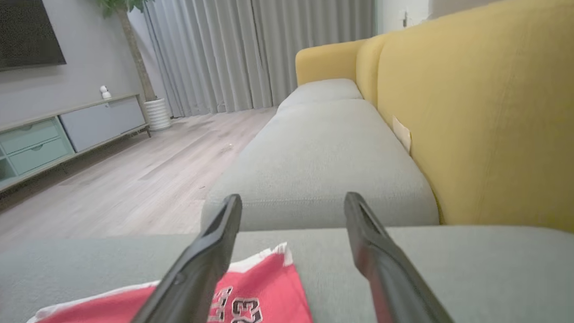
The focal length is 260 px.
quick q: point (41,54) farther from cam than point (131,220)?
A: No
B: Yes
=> B
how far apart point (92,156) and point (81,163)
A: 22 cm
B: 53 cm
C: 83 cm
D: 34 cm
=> A
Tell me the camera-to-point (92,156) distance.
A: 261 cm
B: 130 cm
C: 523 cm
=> A
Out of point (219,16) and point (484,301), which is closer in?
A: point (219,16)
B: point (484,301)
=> B
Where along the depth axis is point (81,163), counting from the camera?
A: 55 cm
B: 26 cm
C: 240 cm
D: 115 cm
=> C
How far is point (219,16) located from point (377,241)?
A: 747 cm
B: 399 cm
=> B
